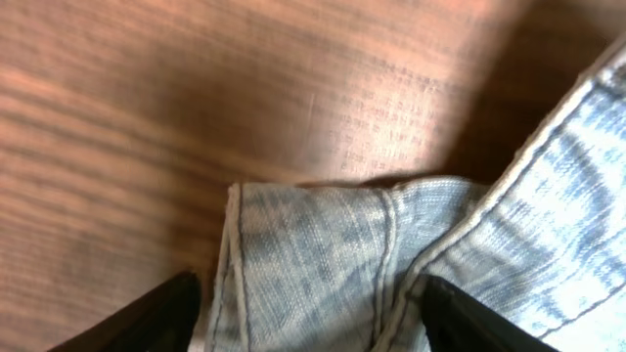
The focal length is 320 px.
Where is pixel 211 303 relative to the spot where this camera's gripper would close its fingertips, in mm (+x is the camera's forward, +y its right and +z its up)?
(1, -30, -5)

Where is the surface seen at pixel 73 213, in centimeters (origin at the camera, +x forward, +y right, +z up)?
(9.4, -7.2, -1.1)

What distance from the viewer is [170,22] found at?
91mm

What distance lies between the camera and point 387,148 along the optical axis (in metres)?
0.099

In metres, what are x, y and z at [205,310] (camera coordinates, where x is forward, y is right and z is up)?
(0.098, -0.034, -0.041)

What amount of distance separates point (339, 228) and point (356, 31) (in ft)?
0.192

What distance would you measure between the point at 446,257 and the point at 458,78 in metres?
0.055

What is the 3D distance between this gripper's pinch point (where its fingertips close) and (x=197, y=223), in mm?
40

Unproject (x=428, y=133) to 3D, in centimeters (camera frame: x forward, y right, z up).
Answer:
(10.0, 3.6, 1.4)

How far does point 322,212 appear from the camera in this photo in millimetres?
91

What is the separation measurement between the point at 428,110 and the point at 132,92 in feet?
0.293

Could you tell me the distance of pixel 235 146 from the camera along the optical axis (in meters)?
0.096

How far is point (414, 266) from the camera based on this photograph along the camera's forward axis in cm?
9.4

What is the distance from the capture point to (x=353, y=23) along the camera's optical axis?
9.5 cm

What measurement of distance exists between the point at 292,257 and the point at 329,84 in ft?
0.171

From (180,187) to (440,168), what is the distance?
81 millimetres

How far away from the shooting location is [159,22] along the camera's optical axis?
0.090 m

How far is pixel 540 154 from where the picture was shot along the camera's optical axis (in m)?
0.088

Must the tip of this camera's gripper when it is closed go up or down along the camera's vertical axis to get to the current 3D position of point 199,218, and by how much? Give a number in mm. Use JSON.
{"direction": "up", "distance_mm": 21}

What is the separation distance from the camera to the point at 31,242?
9.4cm

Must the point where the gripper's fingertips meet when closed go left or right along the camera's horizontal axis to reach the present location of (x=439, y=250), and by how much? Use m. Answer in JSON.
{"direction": "right", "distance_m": 0.038}

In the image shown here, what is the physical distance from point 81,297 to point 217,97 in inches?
2.92
